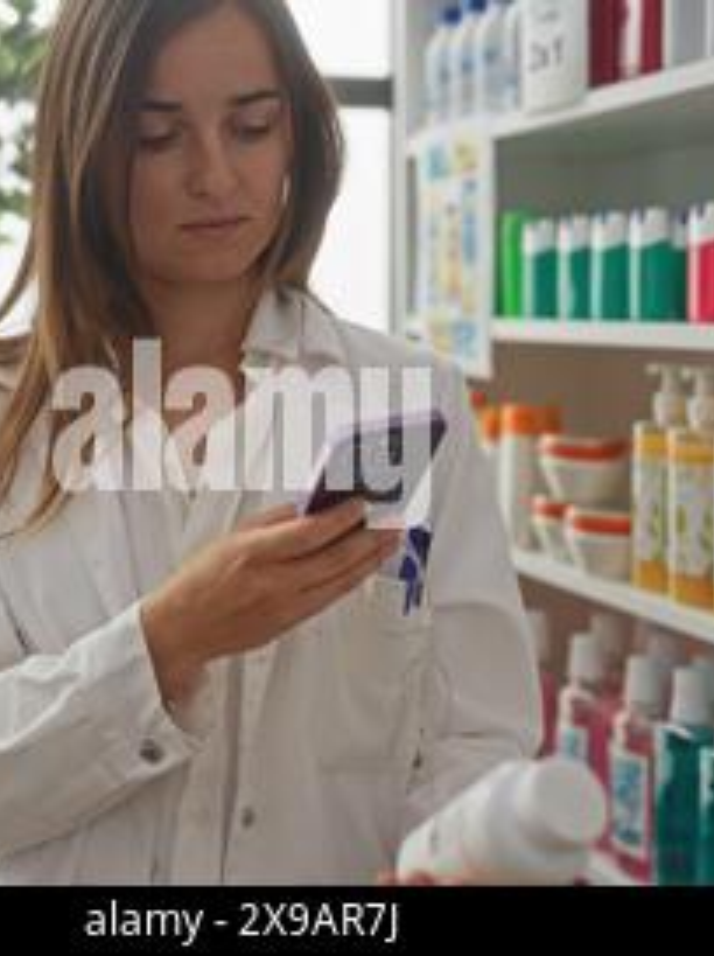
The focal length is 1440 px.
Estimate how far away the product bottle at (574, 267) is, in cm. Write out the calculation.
Edges: (574, 214), (574, 320)
Real size ≈ 11.2 cm
Size in the image = 320 − 214 = 106 px
Distance from the camera = focal length × real size / size in the image = 1440 × 11.2 / 106 = 152.2 cm
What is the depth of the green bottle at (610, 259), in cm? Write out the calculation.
Edges: (610, 211), (609, 321)
Real size ≈ 11.1 cm
Size in the image = √((610 − 609)² + (321 − 211)²) = 110 px
Distance from the camera = focal length × real size / size in the image = 1440 × 11.1 / 110 = 145.3 cm
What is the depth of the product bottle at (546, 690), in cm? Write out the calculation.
Edges: (540, 608), (551, 751)
Real size ≈ 17.0 cm
Size in the image = √((551 − 540)² + (751 − 608)²) = 143 px
Distance from the camera = focal length × real size / size in the image = 1440 × 17.0 / 143 = 171.2 cm
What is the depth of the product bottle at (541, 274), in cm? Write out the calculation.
Edges: (539, 216), (539, 319)
Real size ≈ 11.3 cm
Size in the image = 319 − 216 = 103 px
Distance from the camera = focal length × real size / size in the image = 1440 × 11.3 / 103 = 158.0 cm
